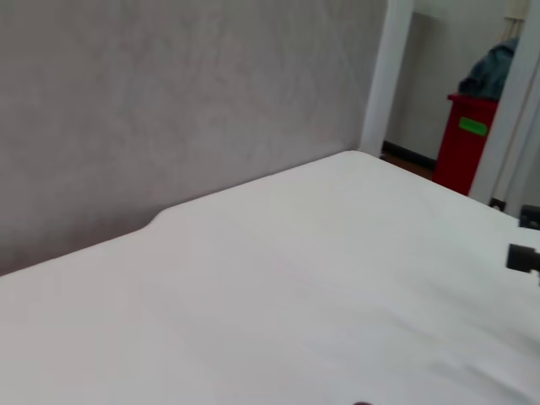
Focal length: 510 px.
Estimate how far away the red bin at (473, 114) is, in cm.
215.5
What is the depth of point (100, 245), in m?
0.55
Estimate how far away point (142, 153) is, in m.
0.59
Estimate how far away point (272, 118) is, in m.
0.73
